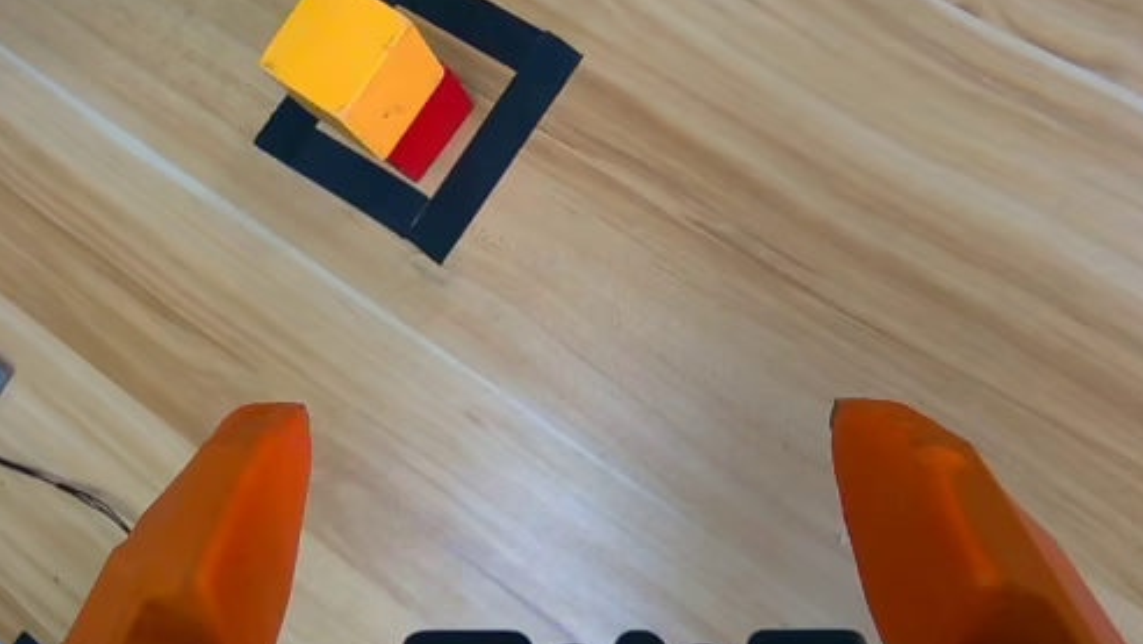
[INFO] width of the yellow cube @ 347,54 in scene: 5 centimetres
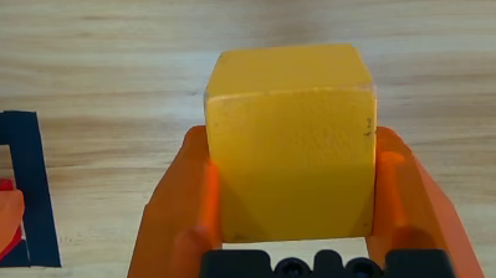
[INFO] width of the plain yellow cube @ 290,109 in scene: 4 centimetres
